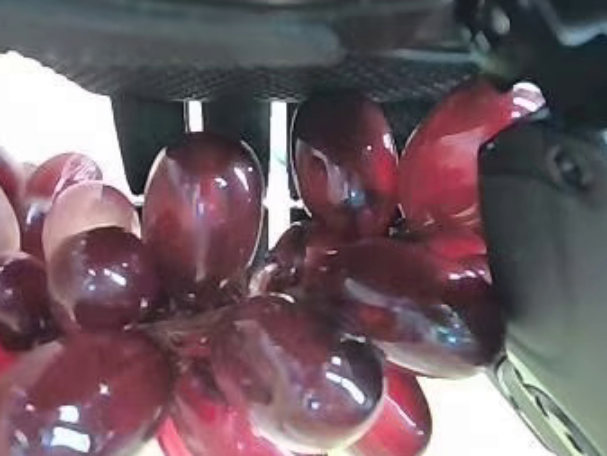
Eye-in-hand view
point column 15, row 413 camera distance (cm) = 6.4
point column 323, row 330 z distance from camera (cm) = 7.4
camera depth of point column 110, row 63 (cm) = 7.0
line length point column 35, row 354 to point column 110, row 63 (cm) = 4.0
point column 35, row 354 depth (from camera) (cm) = 7.3
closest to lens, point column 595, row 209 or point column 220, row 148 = point column 595, row 209
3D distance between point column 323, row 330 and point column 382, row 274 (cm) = 1.6
